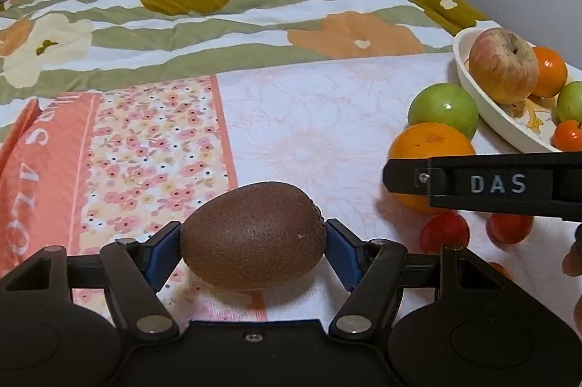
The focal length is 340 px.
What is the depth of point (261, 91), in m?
0.276
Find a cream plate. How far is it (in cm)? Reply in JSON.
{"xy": [535, 111], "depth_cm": 25.4}
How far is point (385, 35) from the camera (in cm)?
64.3
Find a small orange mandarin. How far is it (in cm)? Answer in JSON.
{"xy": [426, 139], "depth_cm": 18.2}
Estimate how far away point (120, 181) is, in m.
0.220
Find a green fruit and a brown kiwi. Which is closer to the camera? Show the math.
Green fruit: pixel (446, 103), depth ≈ 20.1 cm
Brown kiwi: pixel (260, 235), depth ≈ 12.8 cm
Comparison: 12.8 < 20.1
Closer to the camera: brown kiwi
